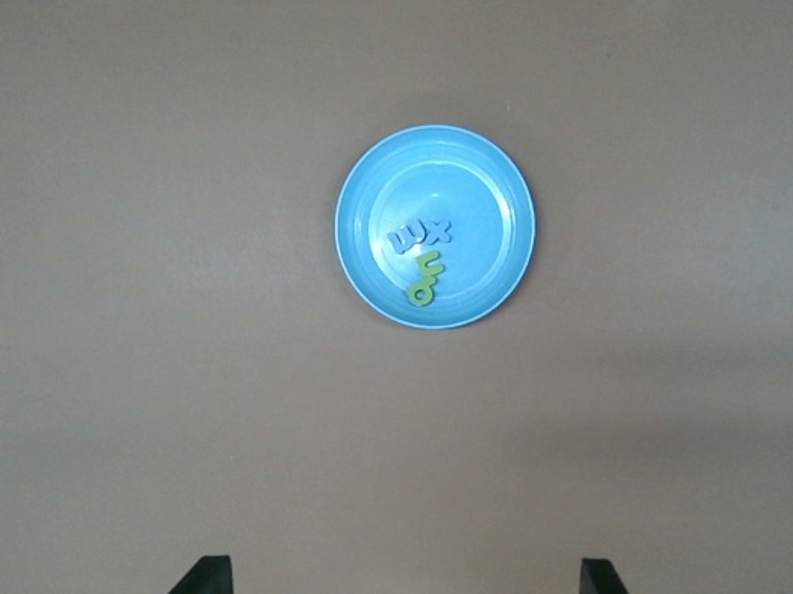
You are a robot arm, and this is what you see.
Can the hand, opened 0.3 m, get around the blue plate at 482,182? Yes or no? yes
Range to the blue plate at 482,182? 0.588 m
